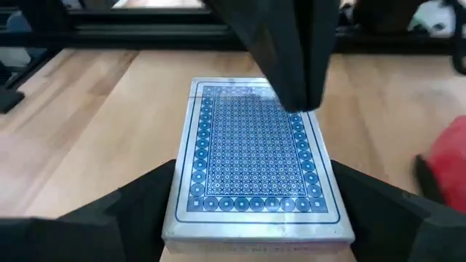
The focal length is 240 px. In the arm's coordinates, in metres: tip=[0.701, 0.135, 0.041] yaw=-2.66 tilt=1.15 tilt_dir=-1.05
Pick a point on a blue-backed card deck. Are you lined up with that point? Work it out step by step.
Blue-backed card deck: pixel (256, 164)
Where the gripper would land if lowered straight down: (255, 172)
Gap right in the picture ~ 0.001 m
Gap up in the picture ~ 0.000 m
Picture right, in the arm's axes = (cos(yaw), sin(yaw)) = (cos(-2.66), sin(-2.66)) = (-0.886, -0.463)
Picture up, in the arm's axes = (-sin(yaw), cos(yaw)) = (0.463, -0.886)
Move = gap right * picture right + gap up * picture up = 0.001 * (-0.886, -0.463) + 0.000 * (0.463, -0.886) = (-0.001, 0.000) m
Target = tip + move = (0.701, 0.135) + (-0.001, 0.000) = (0.700, 0.135) m
Distance to move = sqrt((-0.001)**2 + 0.000**2) = 0.001 m
Lined up (within 0.02 m)? 0.001 < 0.02, so yes
